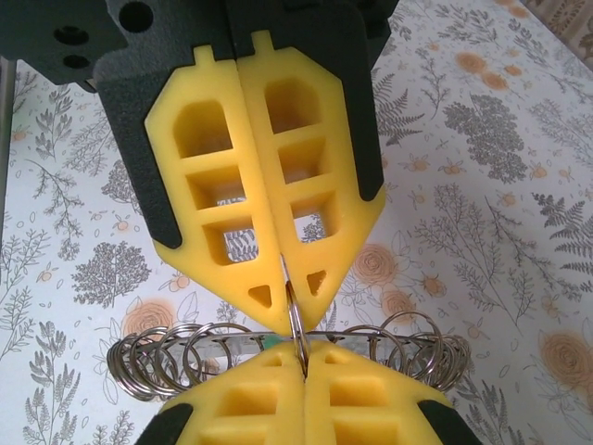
- Estimate how far from the lens point <477, 204> is.
- 36.1 centimetres
- Depth-wise, which is further back, point <70, 315> or point <537, 178>?
- point <537, 178>
- How far is point <34, 248> from me, looking through this camera?
- 31.2 centimetres
- Which of the two, point <420, 121> or point <177, 214>, is further from the camera?
- point <420, 121>
- Is point <498, 370> out past 13 centimetres from the camera?
- yes
